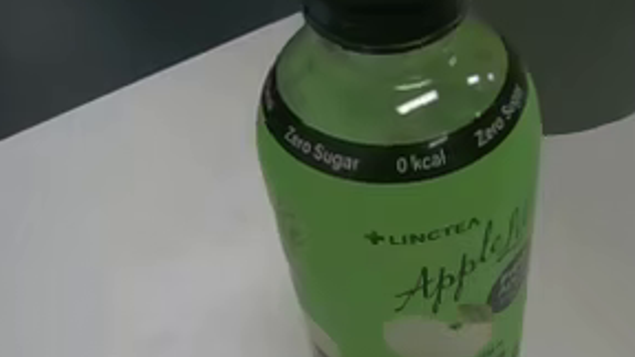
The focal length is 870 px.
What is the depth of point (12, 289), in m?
0.37
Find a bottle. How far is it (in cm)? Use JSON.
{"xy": [400, 166], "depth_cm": 16.6}
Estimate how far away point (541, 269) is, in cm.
34.9
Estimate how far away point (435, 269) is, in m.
0.18
